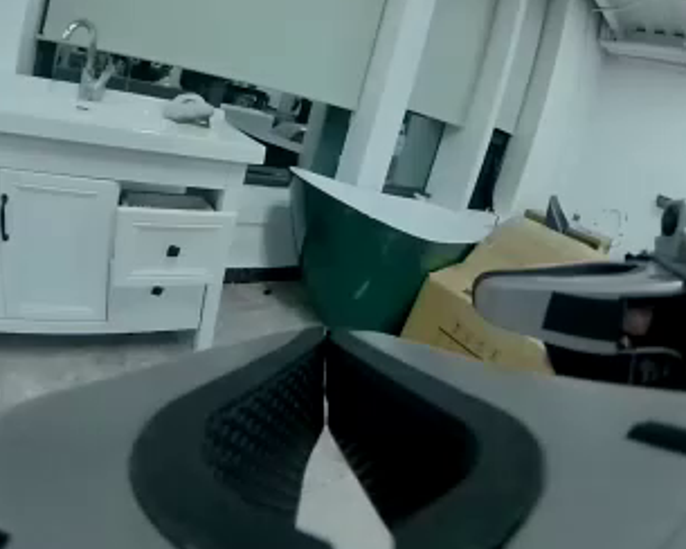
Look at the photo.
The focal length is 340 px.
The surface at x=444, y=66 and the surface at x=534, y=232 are 1.31 meters apart.
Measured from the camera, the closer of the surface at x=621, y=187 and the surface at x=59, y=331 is the surface at x=59, y=331.
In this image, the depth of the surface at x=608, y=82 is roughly 3.18 meters.
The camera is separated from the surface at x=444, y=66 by 1.99 meters.
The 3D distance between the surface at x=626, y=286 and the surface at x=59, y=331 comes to 1.23 meters.
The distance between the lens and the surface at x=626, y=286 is 0.14 meters.
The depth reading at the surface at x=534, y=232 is 1.60 meters.
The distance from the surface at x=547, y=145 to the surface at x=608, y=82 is 1.61 meters.
